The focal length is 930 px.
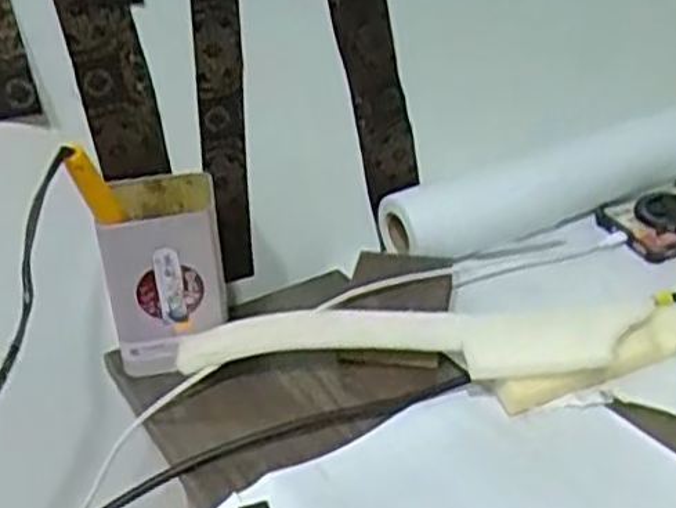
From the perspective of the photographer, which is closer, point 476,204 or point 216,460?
point 216,460

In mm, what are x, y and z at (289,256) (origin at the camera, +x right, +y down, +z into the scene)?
(-51, 3, 982)

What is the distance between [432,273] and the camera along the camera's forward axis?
0.649 meters

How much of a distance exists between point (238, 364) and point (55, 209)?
14.8cm

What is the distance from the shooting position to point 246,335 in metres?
0.582

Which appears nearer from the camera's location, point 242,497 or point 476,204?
point 242,497

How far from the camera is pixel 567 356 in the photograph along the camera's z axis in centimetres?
55.8

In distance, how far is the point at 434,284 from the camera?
0.651 meters

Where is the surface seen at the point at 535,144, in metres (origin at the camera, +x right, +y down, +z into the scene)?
(0.157, -0.087, 0.733)

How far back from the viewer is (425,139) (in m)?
0.738

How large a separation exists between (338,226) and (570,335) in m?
0.476

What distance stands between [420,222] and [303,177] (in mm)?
210

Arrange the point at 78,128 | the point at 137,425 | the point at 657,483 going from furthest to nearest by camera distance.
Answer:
the point at 78,128 > the point at 137,425 > the point at 657,483

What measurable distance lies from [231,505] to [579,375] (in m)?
0.220

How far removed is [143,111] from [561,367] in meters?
0.309

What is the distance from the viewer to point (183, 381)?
581 millimetres

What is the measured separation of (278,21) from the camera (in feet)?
2.050

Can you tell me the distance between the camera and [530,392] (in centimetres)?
55.8

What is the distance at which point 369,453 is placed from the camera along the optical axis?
21.27 inches

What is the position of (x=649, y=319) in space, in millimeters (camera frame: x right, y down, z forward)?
(203, 42, 598)

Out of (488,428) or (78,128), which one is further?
(78,128)

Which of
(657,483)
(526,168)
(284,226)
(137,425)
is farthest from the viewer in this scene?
(284,226)

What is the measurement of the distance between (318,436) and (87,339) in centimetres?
27.2
